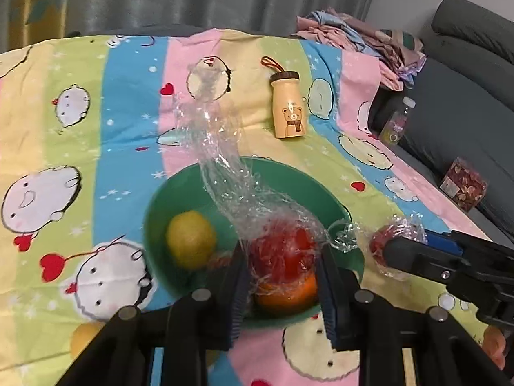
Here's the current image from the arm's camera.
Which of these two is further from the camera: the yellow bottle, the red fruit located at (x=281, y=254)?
yellow bottle

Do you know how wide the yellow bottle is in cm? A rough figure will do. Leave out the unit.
6

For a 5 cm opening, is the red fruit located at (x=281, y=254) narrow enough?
yes

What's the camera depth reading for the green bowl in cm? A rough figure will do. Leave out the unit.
27

